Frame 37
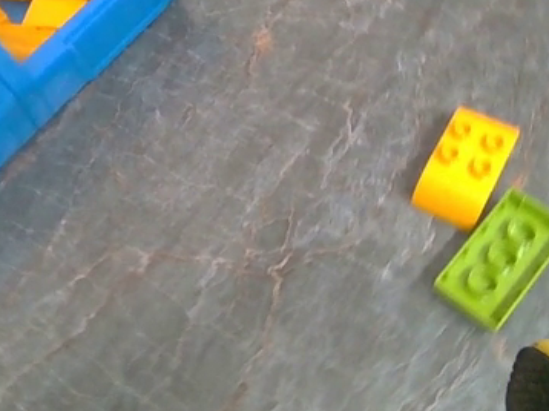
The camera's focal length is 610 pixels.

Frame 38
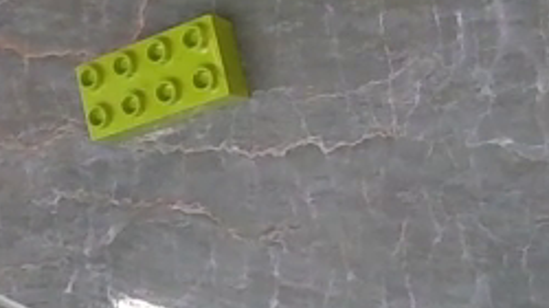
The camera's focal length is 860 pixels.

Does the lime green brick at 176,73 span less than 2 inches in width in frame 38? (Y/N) Y
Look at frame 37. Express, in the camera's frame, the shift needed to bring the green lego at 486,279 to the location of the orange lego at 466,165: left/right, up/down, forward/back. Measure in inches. 0.0 inches to the left, 2.0 inches up and 0.9 inches forward
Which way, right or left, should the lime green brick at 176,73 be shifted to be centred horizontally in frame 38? right
